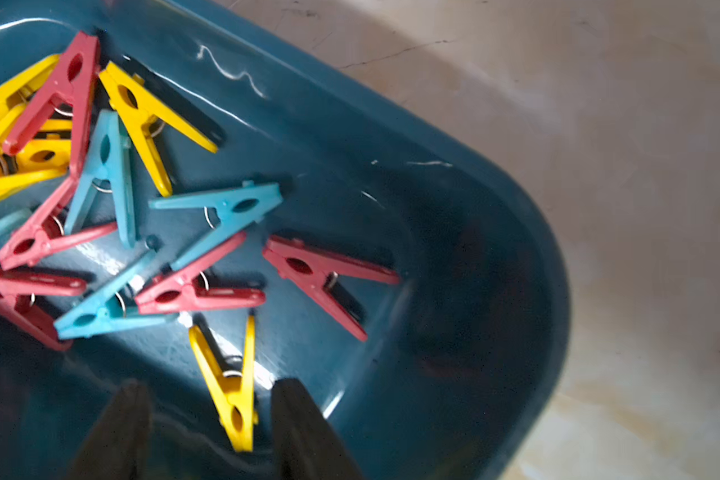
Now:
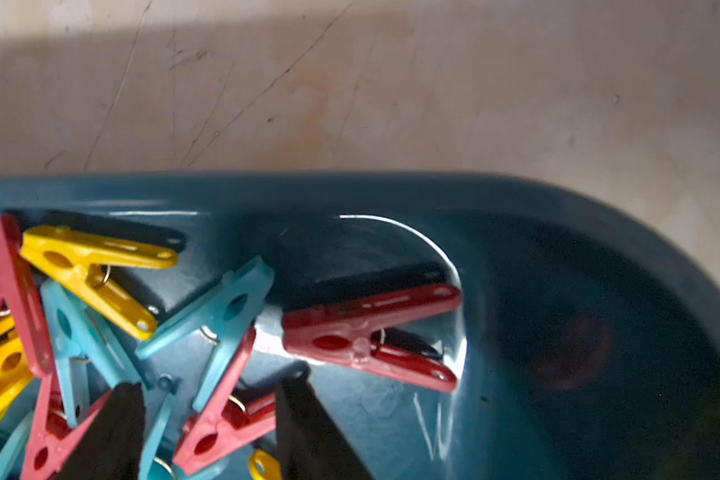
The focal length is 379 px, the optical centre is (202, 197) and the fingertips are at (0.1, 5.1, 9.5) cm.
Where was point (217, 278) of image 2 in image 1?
[236, 182]
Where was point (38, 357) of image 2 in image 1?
[77, 161]
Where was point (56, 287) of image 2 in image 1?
[114, 118]
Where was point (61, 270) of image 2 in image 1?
[125, 106]
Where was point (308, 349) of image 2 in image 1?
[280, 262]
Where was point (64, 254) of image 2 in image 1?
[135, 95]
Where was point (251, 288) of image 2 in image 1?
[263, 198]
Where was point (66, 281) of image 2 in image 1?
[125, 116]
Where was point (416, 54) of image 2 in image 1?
[451, 104]
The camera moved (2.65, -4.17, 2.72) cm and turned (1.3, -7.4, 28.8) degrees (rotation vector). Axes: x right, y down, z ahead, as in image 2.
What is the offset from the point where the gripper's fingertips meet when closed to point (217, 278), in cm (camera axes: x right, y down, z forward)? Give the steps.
Match in image 1: (236, 182)
Lens distortion: small
With the camera's turn undone = (236, 182) rotated by (-1.3, 7.4, -28.8) degrees = (274, 163)
Shift in y = 163 - 278 = -115 px
Pixels from centre = 163 - 197 = -34 px
Depth = (focal length * move down - pixels from centre * move ahead) / shift = (379 * (-4.17) - (-34) * 2.72) / (-115) = (-1580.43 - (-92.48)) / (-115) = -1487.95 / (-115) = 12.9 cm
Right of the camera ~ 0.5 cm
Down from the camera ~ 2.6 cm
Offset = (right, down, depth) - fingertips = (0.5, 2.6, 12.9) - (0.1, 5.1, 9.5) = (0.4, -2.5, 3.4) cm
If I closed now, would that point be between the fingertips? no
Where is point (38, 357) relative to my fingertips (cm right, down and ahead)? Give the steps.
Match in image 1: (77, 161)
Lens distortion: small, but non-square pixels can throw off triangulation
Depth by eye ~ 13.3 cm
Right of the camera ~ -5.8 cm
Down from the camera ~ 5.3 cm
Offset = (right, down, depth) - fingertips = (-5.8, 5.3, 13.3) - (0.1, 5.1, 9.5) = (-5.9, 0.2, 3.8) cm
If I closed now, would that point be between the fingertips? no
